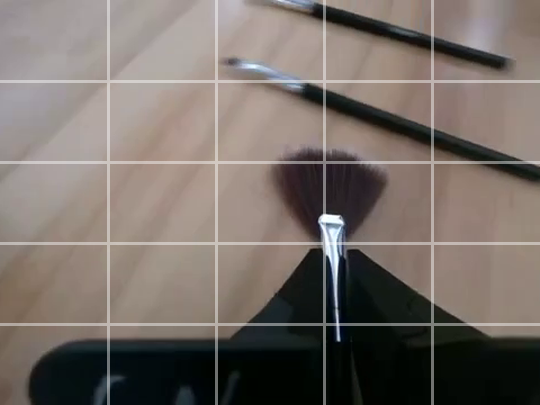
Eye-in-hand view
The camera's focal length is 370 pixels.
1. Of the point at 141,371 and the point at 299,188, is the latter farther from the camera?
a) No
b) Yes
b
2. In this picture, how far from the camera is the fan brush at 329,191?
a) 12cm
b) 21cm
a
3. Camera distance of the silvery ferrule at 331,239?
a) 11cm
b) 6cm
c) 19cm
a
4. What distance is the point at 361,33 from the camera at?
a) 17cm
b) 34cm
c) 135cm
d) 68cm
a
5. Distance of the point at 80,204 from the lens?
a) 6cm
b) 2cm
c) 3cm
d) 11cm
d
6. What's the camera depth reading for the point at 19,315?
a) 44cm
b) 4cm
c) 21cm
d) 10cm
d
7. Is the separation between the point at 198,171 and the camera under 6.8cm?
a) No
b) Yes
a
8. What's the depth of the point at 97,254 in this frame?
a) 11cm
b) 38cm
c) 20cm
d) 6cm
a
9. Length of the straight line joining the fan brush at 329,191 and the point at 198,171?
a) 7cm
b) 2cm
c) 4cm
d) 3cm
c
